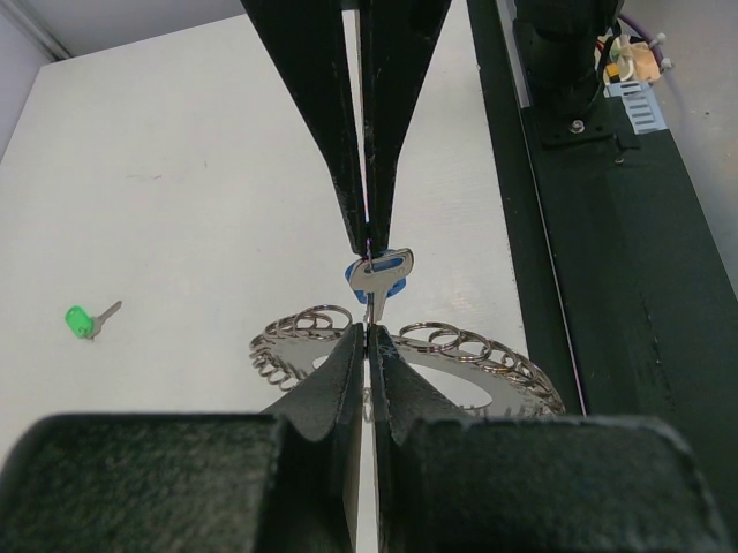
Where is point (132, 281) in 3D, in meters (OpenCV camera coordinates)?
(-0.275, -0.002, 0.516)

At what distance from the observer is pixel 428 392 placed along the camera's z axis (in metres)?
0.091

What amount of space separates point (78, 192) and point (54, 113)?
19.3cm

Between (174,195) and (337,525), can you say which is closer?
(337,525)

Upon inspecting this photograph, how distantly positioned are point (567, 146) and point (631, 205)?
0.290 feet

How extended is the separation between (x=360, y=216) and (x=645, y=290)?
0.335m

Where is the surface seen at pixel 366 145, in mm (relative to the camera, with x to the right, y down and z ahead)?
(-1, -38, 124)

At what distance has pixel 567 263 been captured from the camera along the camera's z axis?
0.408 meters

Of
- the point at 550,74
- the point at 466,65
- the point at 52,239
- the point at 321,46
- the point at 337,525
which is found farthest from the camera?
the point at 52,239

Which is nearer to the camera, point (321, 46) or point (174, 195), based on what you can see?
point (321, 46)

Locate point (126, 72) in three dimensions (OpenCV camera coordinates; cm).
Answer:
(-38.0, -32.8, 69.4)

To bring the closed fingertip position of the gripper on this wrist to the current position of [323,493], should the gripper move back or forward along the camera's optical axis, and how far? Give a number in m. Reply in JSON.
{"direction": "back", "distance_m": 0.095}

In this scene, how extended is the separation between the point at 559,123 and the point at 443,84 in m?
0.146

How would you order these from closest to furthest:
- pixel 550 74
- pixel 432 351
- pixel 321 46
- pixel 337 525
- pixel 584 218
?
pixel 337 525 → pixel 321 46 → pixel 432 351 → pixel 584 218 → pixel 550 74

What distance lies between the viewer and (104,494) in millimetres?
31

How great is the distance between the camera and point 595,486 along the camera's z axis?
3.1 centimetres

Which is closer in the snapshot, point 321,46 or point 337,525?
point 337,525

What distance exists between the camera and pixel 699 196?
1.325 feet

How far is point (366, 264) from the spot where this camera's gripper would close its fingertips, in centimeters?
2.6

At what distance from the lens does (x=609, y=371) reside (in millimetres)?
361

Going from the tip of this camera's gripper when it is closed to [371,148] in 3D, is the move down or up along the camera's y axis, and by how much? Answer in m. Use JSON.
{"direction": "up", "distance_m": 0.054}

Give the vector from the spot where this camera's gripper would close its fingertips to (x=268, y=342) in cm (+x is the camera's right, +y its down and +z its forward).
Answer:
(-4.5, 0.9, 5.4)

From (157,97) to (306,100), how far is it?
653mm

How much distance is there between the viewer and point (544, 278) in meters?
0.412

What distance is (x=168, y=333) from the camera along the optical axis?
47.5cm

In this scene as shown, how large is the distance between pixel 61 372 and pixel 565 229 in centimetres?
54.1

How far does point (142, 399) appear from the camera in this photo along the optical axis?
45.0 cm
